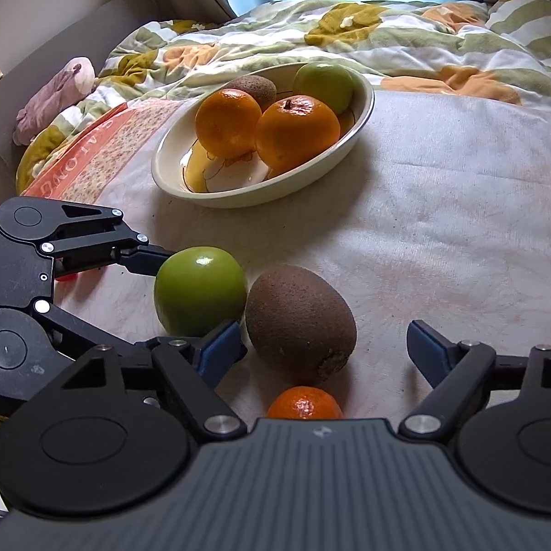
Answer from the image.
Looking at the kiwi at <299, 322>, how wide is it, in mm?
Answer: 56 millimetres
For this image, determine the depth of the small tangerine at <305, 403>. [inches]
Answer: 5.2 inches
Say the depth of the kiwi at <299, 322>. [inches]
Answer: 5.5 inches
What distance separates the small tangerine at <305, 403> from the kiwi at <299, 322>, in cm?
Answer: 3.6 centimetres
